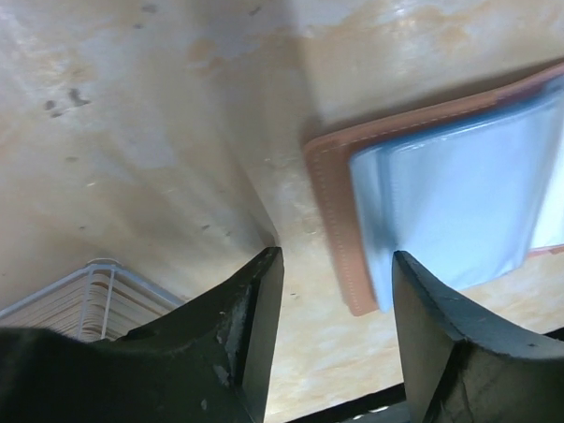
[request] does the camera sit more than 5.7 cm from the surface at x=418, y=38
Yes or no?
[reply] Yes.
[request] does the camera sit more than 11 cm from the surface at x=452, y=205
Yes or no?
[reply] Yes.
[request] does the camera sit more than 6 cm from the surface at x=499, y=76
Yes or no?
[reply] Yes.
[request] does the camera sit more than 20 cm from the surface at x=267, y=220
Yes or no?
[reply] No.
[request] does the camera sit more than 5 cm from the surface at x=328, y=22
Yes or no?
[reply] Yes.
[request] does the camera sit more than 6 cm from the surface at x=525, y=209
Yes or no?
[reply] Yes.
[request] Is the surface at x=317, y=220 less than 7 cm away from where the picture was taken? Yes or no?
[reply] No.
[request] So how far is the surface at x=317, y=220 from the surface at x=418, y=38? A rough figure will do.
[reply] Just about 7 cm.
